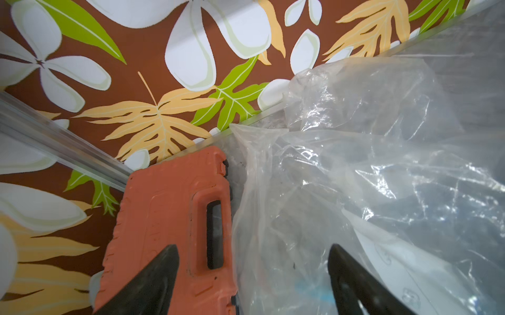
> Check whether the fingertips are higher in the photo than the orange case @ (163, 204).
no
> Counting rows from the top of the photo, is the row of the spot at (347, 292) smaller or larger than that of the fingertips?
larger
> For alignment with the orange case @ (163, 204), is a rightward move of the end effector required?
no
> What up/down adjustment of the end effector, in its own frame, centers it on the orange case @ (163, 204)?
10.1 cm down
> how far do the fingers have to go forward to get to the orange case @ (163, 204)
15.3 cm
